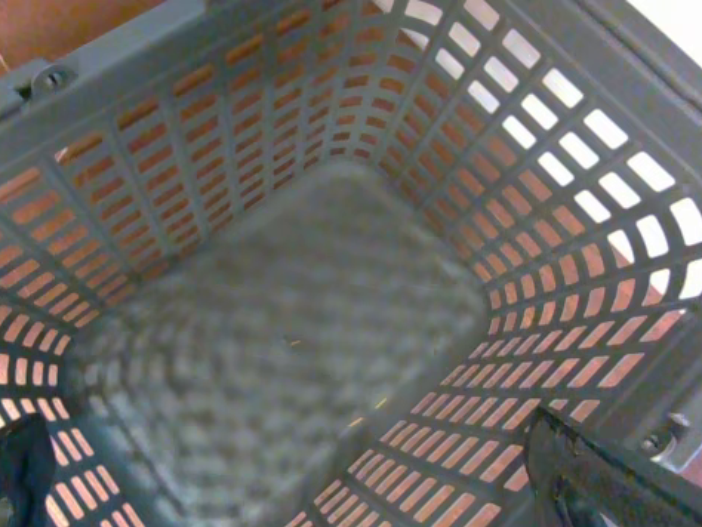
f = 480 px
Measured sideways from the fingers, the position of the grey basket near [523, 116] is 0.15 meters right.
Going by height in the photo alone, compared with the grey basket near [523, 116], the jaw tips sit lower.
